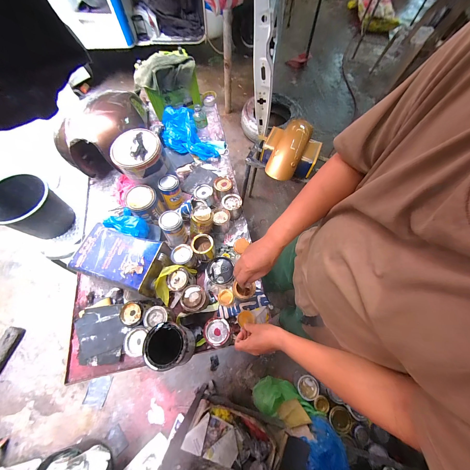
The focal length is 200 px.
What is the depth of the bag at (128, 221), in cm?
67.1
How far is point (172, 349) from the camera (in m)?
0.498
